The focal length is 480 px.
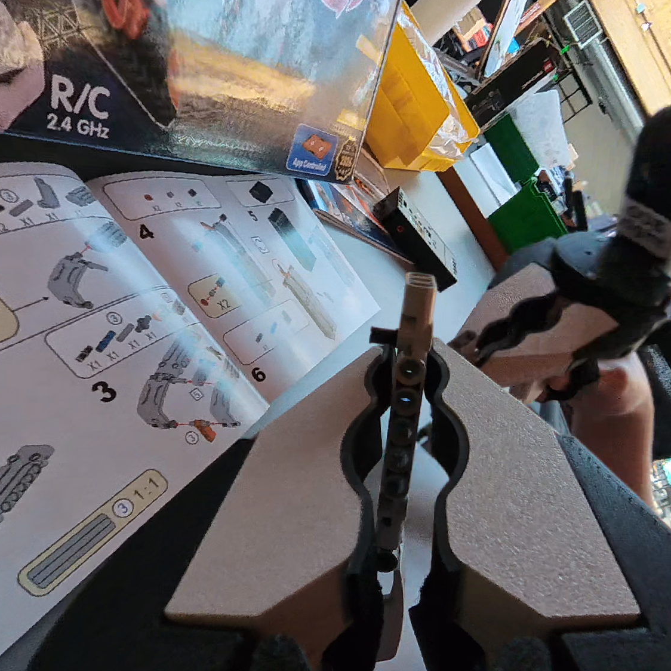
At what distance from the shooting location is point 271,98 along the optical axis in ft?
0.91

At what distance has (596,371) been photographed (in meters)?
0.25

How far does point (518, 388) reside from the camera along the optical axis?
26.7cm

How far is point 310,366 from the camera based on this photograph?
0.897ft

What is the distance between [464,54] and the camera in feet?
15.32

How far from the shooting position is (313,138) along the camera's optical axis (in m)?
0.32

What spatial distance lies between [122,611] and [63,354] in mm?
125

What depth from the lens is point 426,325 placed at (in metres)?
0.11

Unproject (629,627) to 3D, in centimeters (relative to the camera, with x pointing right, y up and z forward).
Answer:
(3.8, -3.8, 5.3)

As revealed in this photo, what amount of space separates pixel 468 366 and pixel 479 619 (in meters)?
0.06

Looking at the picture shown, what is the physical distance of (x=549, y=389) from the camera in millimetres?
271

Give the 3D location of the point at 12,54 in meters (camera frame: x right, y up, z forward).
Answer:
(-0.093, 0.082, 0.173)

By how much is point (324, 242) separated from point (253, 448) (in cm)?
30.1

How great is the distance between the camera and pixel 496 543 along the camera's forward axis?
0.07 m

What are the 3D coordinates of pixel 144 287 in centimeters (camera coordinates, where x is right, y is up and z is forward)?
(-7.2, 1.7, 21.0)
